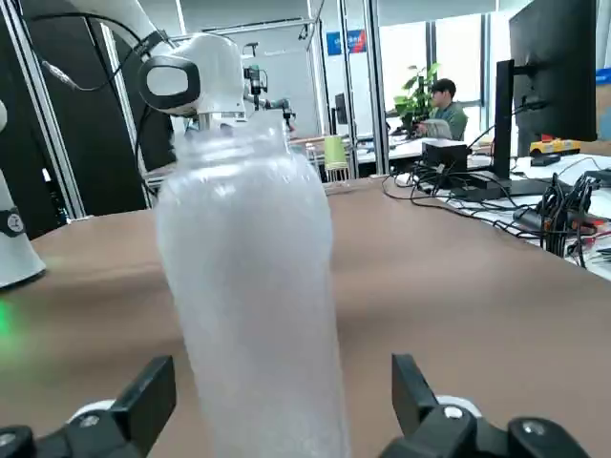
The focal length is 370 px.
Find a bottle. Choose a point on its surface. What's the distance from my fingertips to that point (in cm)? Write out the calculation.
Where the fingertips would meet: at (286, 360), depth: about 15.6 cm
Bottle: at (253, 286), depth: about 16.0 cm
Ahead = object depth - fingertip depth = 16.0 - 15.6 = 0.4 cm
Right of the fingertips: about -1.5 cm
Down from the fingertips: about -3.0 cm
Total distance = sqrt(ahead^2 + right^2 + down^2) = sqrt(0.4^2 + (-1.5)^2 + (-3.0)^2) = 3.4 cm
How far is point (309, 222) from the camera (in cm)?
16.6
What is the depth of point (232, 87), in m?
0.52
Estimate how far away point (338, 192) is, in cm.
120.7
